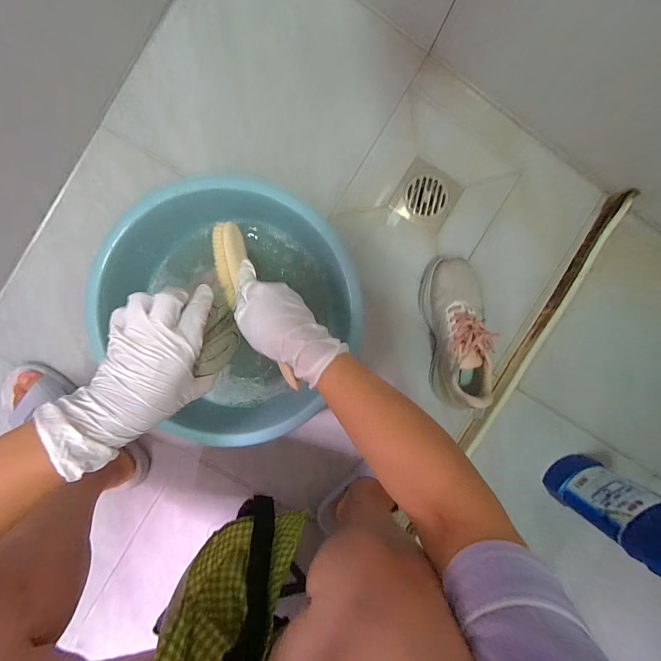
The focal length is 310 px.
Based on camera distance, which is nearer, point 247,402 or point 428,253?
point 247,402

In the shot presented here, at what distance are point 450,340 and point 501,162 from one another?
13.48 inches

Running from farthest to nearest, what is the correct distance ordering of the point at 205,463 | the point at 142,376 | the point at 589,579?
the point at 589,579 > the point at 205,463 > the point at 142,376

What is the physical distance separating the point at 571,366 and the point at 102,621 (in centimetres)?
125.0

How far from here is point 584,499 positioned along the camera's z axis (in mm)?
520

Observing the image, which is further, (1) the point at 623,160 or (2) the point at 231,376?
(1) the point at 623,160

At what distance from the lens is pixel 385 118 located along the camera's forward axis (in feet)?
1.720

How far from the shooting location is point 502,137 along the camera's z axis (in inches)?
21.93

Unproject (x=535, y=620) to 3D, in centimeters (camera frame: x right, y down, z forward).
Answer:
(12.1, 17.1, 18.4)

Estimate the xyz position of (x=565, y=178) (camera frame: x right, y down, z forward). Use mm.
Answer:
(447, -290, 595)

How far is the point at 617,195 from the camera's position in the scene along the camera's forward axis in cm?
55.1

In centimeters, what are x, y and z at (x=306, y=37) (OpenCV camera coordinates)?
(-3.8, -46.9, 50.2)

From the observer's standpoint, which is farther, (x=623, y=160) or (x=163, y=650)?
(x=623, y=160)

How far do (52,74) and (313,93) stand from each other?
0.355m

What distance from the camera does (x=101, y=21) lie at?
410 millimetres

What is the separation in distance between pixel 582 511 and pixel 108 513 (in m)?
0.798

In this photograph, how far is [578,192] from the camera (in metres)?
0.586

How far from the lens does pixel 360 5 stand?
19.57 inches

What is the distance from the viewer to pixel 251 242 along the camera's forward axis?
18.65 inches

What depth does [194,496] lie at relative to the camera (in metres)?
0.537

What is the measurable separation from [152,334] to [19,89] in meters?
0.408

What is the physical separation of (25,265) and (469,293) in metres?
0.712

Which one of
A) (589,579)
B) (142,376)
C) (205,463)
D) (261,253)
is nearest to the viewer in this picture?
(142,376)
